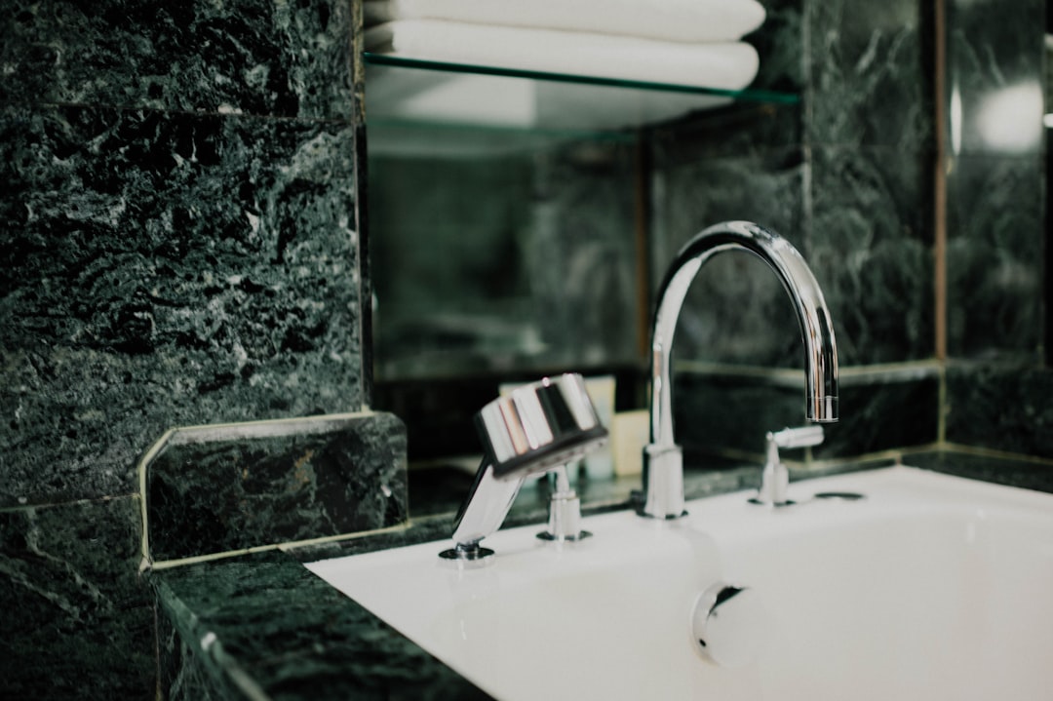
Based on the photo, the length of the faucet handle lever at column 776, row 466 is estimated at 0.10 meters.
The true width of the chrome faucet is 0.20 meters.
Between the chrome faucet and the glass shelf, the one that comes first in depth is the chrome faucet.
The faucet handle lever at column 776, row 466 sits 1.60 meters from the camera.
The longest visible dimension of the chrome faucet is 0.31 meters.
